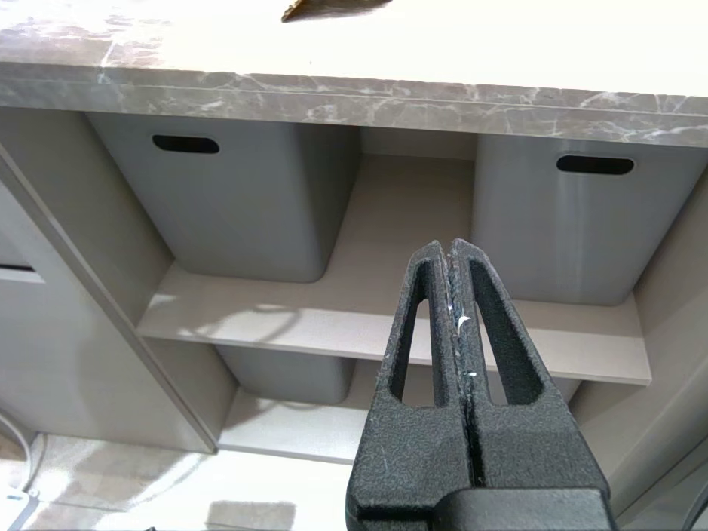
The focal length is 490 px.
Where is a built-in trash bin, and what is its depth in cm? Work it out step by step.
Pixel: (580, 201)
Edges: (473, 214), (668, 227)
Apparent size = √((668 − 473)² + (227 − 214)²) = 195 px
Actual size ≈ 22.7 cm
Distance from the camera = focal length × actual size / apparent size = 490 × 22.7 / 195 = 57.0 cm
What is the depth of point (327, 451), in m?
0.986
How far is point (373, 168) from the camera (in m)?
0.931
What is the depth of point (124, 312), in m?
0.657
